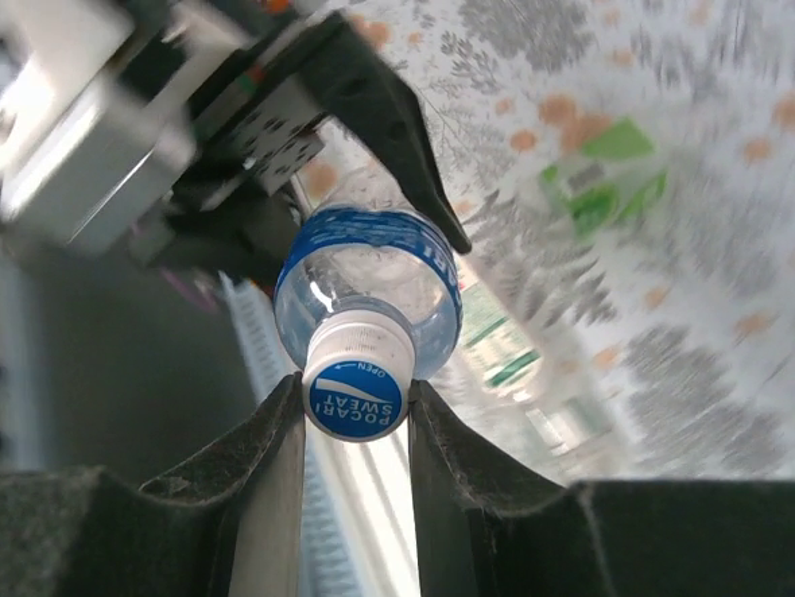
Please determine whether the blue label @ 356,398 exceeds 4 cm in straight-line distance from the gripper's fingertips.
no
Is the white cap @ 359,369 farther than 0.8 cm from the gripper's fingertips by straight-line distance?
yes
